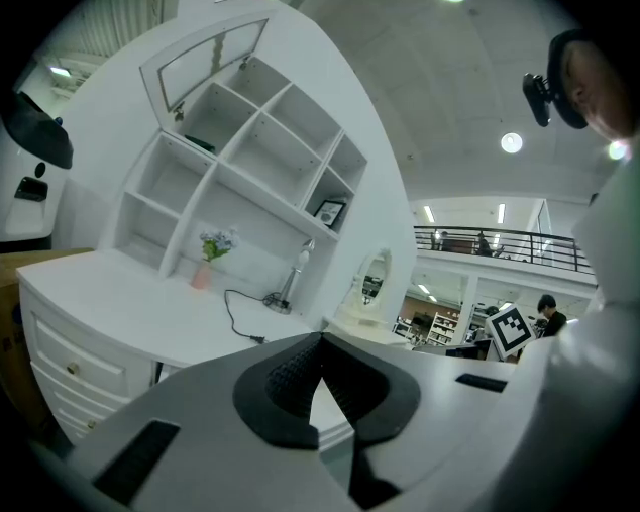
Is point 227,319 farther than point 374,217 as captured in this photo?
No

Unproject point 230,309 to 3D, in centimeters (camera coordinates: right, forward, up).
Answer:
(-35.6, 53.8, -21.3)

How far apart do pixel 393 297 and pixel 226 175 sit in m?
2.110

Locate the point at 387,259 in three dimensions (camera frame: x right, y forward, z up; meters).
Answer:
(0.760, 1.643, -0.034)

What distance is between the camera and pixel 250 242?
0.811 meters

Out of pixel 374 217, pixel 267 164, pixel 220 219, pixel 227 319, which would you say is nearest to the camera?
pixel 227 319

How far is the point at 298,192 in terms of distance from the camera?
0.789 metres

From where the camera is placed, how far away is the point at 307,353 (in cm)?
8.4

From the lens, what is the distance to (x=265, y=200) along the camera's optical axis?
0.694 m

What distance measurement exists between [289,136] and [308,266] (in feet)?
2.431

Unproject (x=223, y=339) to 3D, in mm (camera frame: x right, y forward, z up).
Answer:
(-260, 340, -226)

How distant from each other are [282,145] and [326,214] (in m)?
0.457

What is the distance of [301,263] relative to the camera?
705mm

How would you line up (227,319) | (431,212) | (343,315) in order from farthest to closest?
(431,212) → (343,315) → (227,319)

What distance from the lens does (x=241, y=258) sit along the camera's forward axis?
79.1 cm

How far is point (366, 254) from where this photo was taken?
1420 mm

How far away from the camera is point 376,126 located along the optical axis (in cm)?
132.4

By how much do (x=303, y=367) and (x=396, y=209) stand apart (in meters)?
1.944

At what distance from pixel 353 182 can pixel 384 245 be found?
86.8 cm

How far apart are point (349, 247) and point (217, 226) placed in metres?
0.968

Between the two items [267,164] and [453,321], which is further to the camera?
[453,321]

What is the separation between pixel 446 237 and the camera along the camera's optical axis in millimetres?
3627

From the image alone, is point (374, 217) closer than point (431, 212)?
Yes
